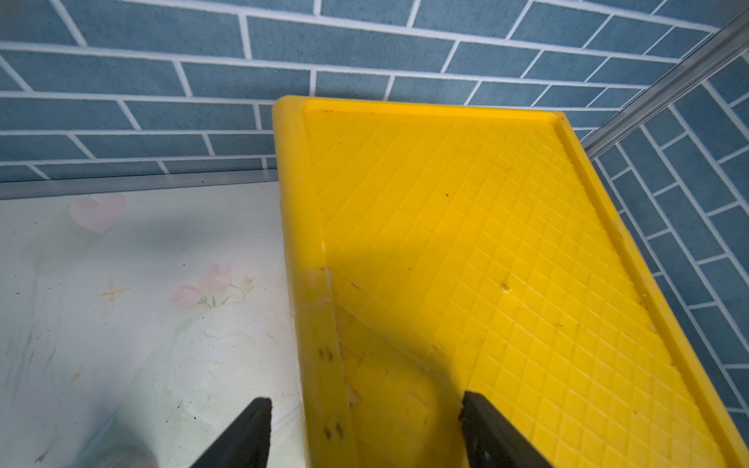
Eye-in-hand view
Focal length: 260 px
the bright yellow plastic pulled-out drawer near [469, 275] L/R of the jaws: right
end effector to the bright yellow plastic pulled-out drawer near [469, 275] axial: 3.8 cm
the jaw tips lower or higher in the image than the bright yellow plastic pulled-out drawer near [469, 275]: lower
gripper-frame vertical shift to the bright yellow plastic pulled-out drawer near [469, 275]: 2.5 cm up
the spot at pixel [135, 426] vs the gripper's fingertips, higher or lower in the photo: lower
